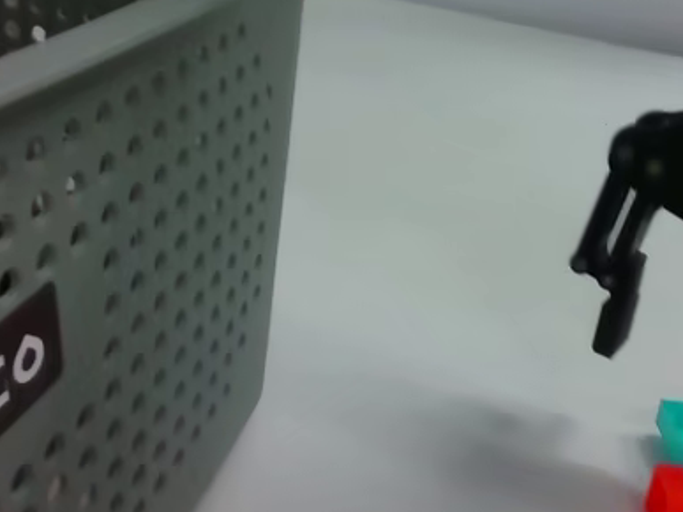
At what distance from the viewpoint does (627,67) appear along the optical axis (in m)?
0.713

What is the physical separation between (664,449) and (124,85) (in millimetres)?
235

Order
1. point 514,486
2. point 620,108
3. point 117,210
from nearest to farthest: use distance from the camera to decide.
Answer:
point 117,210 → point 514,486 → point 620,108

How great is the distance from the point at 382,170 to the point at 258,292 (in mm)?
238

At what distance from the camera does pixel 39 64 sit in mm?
164

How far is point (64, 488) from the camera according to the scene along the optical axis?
21.5 centimetres

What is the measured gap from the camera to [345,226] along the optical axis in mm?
473

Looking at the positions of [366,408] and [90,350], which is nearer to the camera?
[90,350]

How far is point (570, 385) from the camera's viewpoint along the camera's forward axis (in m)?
0.382

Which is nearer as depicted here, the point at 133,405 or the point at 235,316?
the point at 133,405

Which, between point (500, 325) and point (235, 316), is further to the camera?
point (500, 325)

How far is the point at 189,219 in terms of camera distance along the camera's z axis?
239 millimetres

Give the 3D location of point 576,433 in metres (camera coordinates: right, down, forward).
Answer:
(0.078, 0.059, 0.357)

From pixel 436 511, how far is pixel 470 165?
0.852 ft

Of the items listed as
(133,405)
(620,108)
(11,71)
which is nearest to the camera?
(11,71)

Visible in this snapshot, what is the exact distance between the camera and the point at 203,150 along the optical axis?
238 millimetres

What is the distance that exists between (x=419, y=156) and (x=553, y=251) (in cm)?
10.9

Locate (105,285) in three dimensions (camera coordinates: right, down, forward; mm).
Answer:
(-45, 6, 208)

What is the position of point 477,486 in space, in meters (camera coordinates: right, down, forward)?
(0.041, 0.070, 0.330)

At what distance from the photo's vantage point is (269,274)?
30.8cm

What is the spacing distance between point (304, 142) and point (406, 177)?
6.1 centimetres

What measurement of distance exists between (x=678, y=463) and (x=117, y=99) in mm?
227

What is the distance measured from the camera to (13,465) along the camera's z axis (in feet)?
0.637
